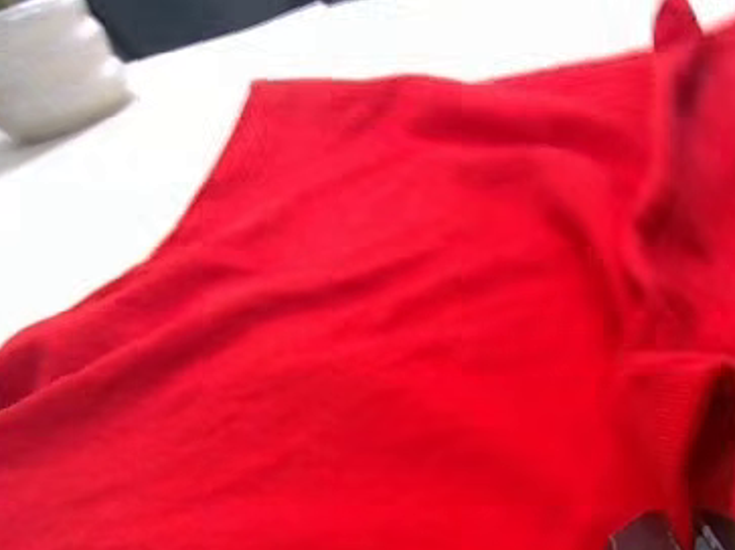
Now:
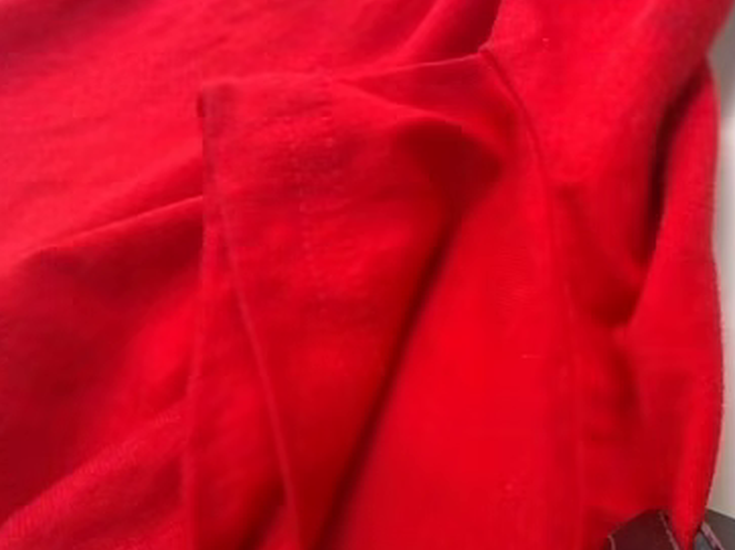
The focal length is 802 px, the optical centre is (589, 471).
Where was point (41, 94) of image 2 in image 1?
[61, 472]
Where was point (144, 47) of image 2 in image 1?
[156, 434]
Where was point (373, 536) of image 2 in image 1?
out of view
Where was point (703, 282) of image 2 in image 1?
out of view
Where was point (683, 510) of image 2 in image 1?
on the gripper
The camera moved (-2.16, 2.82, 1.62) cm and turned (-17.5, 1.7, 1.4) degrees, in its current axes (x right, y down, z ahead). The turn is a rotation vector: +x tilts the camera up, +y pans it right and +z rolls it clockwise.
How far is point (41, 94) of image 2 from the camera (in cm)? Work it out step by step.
Same point in image 1: (61, 472)
Lens distortion: too large to triangulate
Depth by eye ≈ 18.3 cm
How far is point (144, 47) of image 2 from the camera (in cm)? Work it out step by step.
Same point in image 1: (156, 434)
Lens distortion: small
Without the rotation = (156, 434) rotated by (17.5, -1.7, -1.4) degrees = (92, 186)
Disparity in y = 186 − 47 = 139 px
Pixels from centre = 186 − 471 = -285 px
Depth = (focal length × move down − pixels from centre × move ahead) / disparity = (802 × 2.82 − (-285) × 1.62) / 139 = (2261.64 − (-461.7)) / 139 = 2723.34 / 139 = 19.6 cm
